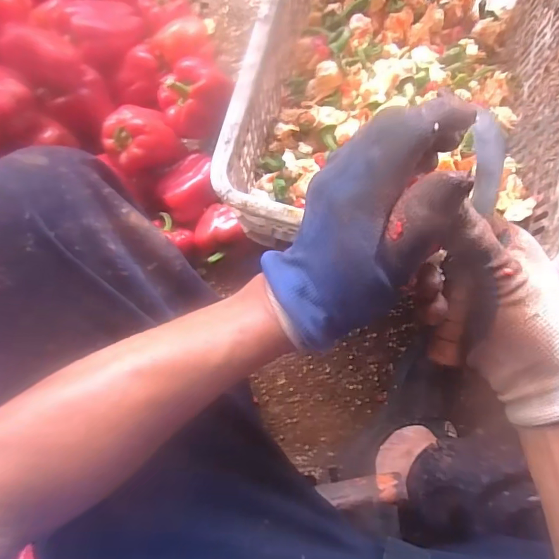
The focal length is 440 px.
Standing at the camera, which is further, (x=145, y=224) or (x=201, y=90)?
(x=201, y=90)

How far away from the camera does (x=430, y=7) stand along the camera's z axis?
646 mm

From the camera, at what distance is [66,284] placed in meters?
0.295

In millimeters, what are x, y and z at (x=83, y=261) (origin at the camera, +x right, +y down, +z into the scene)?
(-130, -13, 294)

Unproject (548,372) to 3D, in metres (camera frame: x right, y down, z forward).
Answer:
(0.165, 0.056, 0.267)

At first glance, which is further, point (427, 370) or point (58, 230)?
point (427, 370)

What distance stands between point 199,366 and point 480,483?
0.377 meters

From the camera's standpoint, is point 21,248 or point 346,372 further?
point 346,372

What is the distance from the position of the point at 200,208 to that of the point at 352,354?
325 mm

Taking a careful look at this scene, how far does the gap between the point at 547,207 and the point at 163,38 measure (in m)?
0.624

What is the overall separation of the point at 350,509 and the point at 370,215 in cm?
39.1

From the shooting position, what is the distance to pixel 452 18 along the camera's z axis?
2.166 feet

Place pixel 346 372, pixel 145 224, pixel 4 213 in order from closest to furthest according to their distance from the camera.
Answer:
pixel 4 213, pixel 145 224, pixel 346 372

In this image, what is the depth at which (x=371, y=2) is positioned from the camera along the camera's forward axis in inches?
24.47

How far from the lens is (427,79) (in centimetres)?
56.5

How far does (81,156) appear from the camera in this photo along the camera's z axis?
306mm

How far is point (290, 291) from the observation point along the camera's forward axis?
0.265 m

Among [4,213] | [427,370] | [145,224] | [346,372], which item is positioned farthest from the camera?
[346,372]

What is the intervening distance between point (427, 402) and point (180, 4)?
2.402ft

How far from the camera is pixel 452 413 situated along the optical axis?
1.902 ft

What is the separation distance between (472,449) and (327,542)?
28.3 centimetres

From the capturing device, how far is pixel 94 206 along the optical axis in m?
0.299

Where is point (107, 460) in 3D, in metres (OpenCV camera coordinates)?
(-0.106, 0.111, 0.279)
